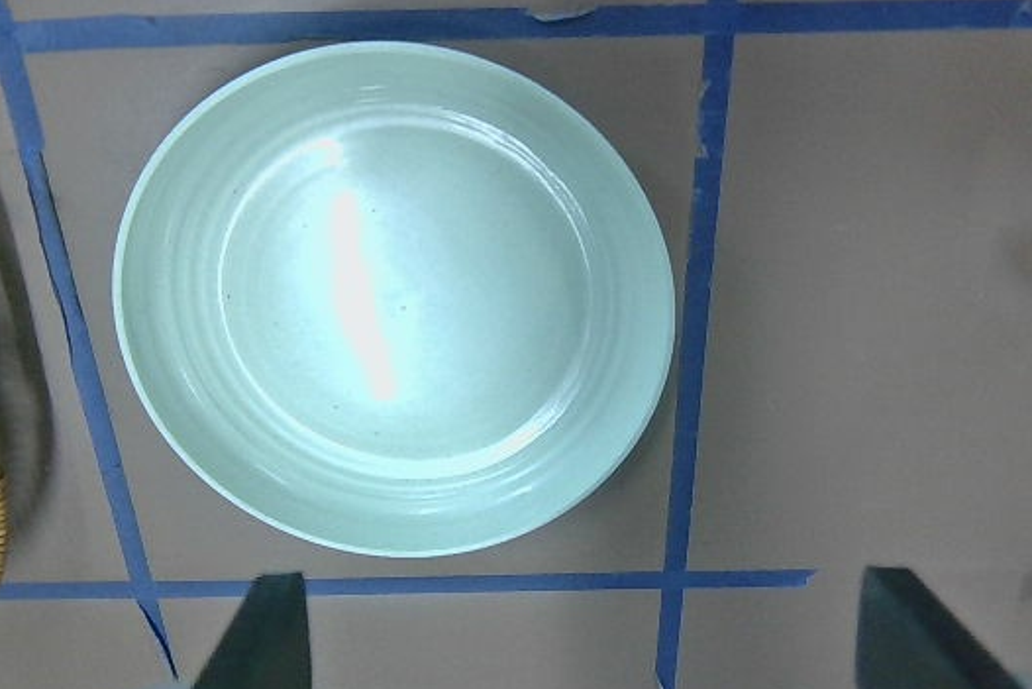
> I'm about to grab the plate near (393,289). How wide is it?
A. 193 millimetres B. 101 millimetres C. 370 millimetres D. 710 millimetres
A
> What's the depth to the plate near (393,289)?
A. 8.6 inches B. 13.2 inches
B
